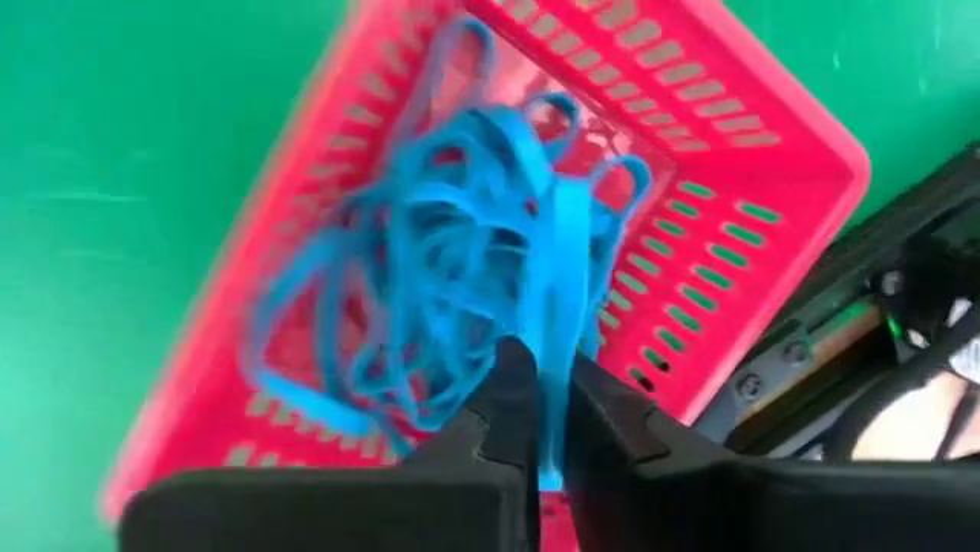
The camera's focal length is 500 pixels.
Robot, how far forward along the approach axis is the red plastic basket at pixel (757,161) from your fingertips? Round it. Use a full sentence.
Projected onto the approach axis, the distance from the fingertips to the red plastic basket at pixel (757,161) comes to 0.03 metres.
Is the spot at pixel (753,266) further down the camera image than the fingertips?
No.
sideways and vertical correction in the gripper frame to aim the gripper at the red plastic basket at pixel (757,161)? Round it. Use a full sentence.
To center the red plastic basket at pixel (757,161) on the tool axis, the gripper moves 0.06 metres to the right and 0.04 metres up.
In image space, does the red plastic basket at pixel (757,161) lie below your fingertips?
No.
